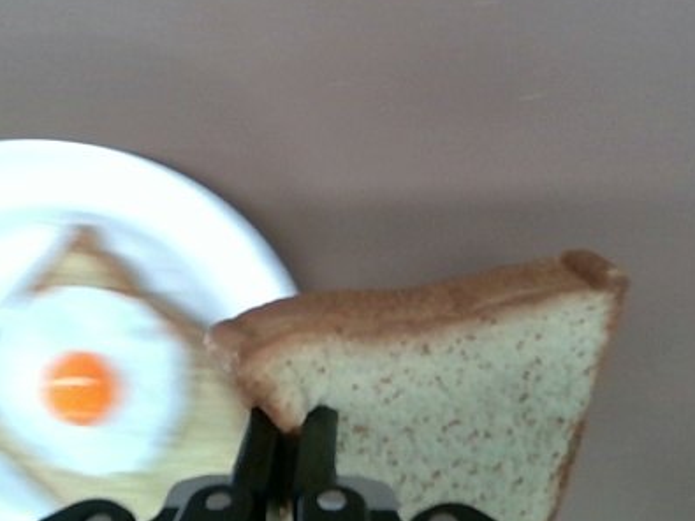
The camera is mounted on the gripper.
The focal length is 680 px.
Input: For this image, determine the depth of the surface at x=71, y=407. A rough figure will do. Write numbers in words.
Output: Thirty-three centimetres
Input: depth from camera for the surface at x=600, y=481
A rough figure will do. Write numbers in words.
Output: Forty-one centimetres
Input: At what distance from the camera does the surface at x=74, y=472 appear? A rough figure will do. Write numbers in words.
Output: Thirty-four centimetres
Input: Measure the surface at x=644, y=342 to the surface at x=639, y=94, straight line. A rough figure will do. Write numbers in words.
Output: Fourteen centimetres
Input: Which is farther out, the surface at x=644, y=342 or the surface at x=491, y=433?
Output: The surface at x=644, y=342
Input: How far does the camera sit from the surface at x=58, y=278? A rough figure will do. Write numbers in words.
Output: Thirty-two centimetres
Input: Camera-to-surface at x=639, y=94 range? A rough figure will do. Write numbers in words.
Output: Thirty-three centimetres
Input: What distance is there between the surface at x=58, y=278 and the surface at x=491, y=433? A rough figure will do. Write numbers in words.
Output: Twenty-two centimetres
